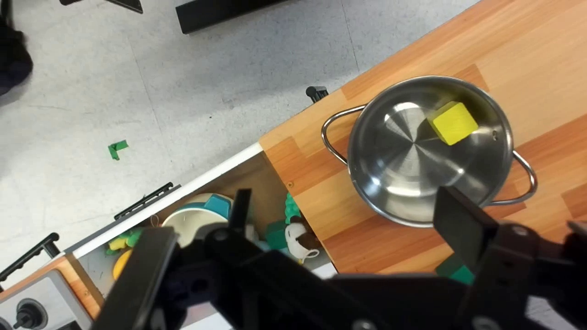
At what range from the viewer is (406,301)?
86 mm

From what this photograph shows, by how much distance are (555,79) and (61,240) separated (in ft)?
4.788

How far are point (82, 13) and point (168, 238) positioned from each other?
1.180m

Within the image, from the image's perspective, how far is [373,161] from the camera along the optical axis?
0.340 m

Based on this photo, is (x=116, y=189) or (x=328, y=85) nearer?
(x=328, y=85)

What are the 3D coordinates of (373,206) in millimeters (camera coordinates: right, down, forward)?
(76, 39, 318)

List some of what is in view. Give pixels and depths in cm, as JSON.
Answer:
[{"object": "yellow block", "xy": [454, 123], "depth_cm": 31.4}]

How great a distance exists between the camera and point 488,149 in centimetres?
30.1

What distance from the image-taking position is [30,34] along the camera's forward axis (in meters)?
1.055

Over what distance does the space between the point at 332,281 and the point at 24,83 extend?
1.371 metres

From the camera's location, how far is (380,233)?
1.275 ft

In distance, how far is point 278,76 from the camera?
3.106 ft

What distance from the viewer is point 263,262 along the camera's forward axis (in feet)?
0.300

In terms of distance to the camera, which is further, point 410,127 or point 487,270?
point 410,127

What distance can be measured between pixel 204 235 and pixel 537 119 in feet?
1.159

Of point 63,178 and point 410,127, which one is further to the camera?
point 63,178

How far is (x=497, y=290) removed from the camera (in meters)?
0.080

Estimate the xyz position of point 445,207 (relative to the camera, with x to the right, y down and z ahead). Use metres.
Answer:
(0.069, 0.019, 0.151)
